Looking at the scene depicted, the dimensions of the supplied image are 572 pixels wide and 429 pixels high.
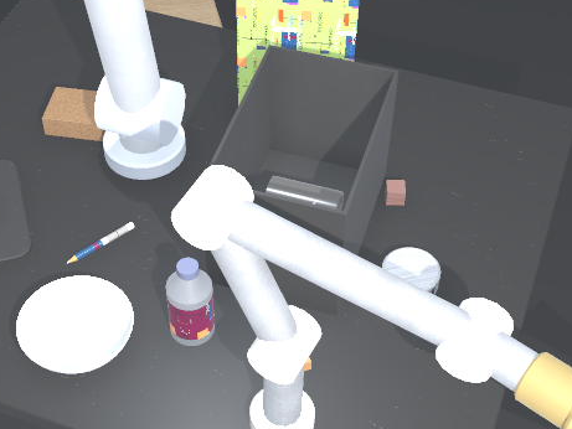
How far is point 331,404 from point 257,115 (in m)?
0.459

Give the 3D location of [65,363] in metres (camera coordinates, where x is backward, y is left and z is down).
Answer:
(-1.468, 0.311, 0.211)

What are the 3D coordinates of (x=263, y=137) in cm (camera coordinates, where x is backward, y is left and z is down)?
(-169.5, 3.6, -12.4)

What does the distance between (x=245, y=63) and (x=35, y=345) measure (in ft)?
1.894

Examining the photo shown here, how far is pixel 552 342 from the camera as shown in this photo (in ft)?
8.791

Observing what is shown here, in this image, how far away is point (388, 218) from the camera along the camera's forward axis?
5.482 feet

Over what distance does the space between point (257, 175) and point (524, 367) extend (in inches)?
26.42

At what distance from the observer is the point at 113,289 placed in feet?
4.960

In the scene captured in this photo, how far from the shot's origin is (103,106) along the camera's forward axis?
164.4 cm

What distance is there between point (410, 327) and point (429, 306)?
3.3 centimetres

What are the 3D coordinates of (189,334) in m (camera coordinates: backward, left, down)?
(-1.479, 0.136, 0.168)

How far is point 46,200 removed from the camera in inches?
66.24

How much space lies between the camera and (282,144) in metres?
1.748

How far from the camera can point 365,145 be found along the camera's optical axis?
169.4cm

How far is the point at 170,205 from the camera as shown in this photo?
1.681 metres

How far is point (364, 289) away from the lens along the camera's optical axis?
1169 mm
